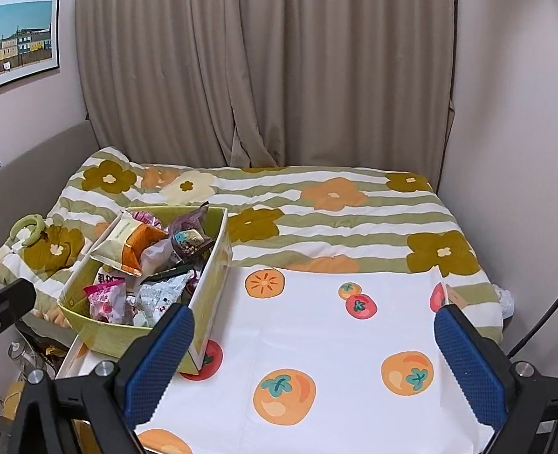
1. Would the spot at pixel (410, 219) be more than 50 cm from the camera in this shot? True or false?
true
